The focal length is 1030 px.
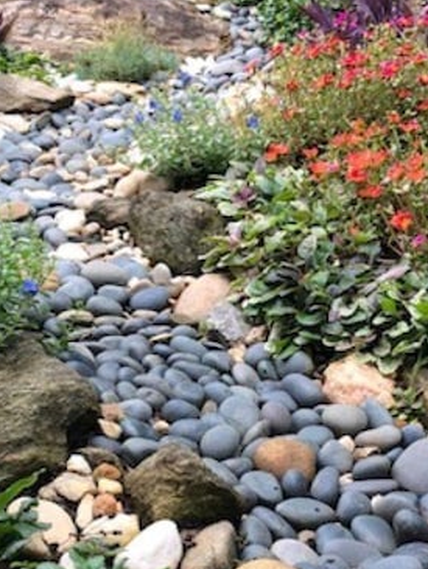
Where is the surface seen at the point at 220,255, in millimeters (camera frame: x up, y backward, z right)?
(100, -3677, 22)

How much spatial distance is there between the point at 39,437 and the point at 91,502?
205mm

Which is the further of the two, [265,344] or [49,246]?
[49,246]

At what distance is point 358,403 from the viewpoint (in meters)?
2.99

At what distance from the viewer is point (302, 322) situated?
3.23 meters

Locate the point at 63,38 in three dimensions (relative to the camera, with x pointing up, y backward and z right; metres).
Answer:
(1.49, -6.32, -0.91)

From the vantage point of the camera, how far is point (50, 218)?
413 centimetres

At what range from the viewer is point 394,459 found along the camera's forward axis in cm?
277

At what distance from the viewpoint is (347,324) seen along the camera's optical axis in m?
3.19

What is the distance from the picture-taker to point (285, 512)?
2581mm

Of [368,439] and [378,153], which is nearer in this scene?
[368,439]

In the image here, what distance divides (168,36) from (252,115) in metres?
2.29

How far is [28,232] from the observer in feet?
11.9

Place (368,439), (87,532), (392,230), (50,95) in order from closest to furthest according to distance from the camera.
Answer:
(87,532), (368,439), (392,230), (50,95)

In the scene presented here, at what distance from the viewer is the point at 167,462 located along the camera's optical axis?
2.47 meters

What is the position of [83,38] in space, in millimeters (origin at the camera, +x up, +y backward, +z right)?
(1487, -6333, -792)

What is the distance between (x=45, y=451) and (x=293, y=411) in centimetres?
80

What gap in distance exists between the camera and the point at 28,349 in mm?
2846

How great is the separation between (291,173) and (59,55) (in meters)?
2.79

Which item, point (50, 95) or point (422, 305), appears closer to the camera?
point (422, 305)

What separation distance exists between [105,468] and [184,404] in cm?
41

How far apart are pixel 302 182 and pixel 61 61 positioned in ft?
9.31

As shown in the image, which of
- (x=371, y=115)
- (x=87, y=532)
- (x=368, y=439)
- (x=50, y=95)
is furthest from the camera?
(x=50, y=95)
